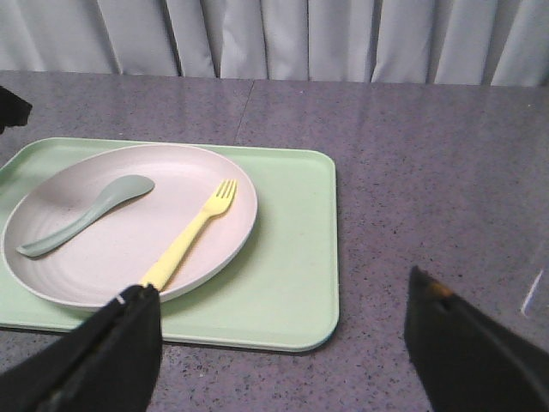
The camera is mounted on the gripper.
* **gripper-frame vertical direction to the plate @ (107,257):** down
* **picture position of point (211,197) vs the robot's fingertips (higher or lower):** higher
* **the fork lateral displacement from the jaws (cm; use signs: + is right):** -5.9
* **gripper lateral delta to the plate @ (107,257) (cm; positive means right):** -15.3
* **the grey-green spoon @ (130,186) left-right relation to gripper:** left
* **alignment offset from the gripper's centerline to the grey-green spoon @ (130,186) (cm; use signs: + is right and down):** -15.3, 7.6
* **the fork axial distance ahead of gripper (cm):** 30.7
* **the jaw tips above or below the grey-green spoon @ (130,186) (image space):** below
